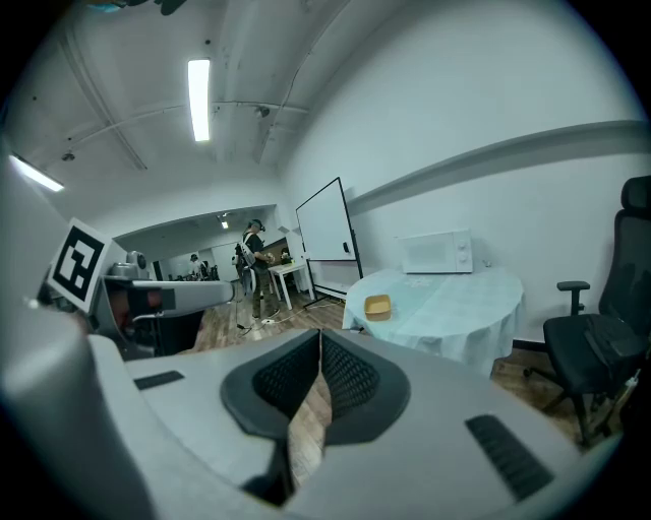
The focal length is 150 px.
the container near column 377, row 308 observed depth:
67.5 cm
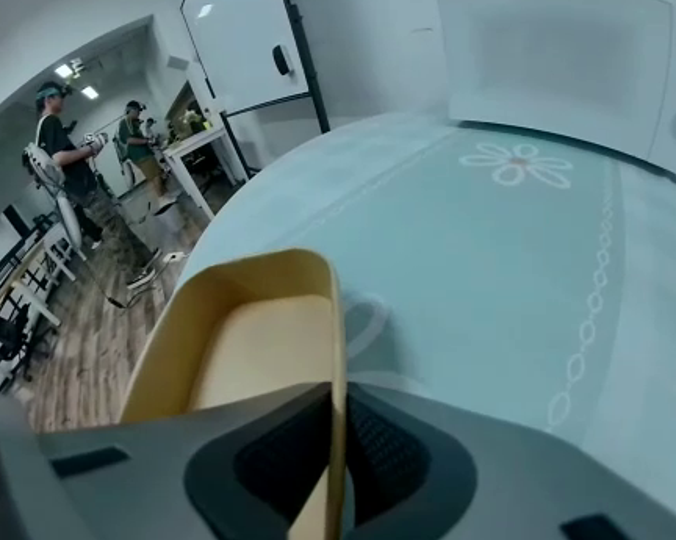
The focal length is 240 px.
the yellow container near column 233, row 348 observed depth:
15.5 cm
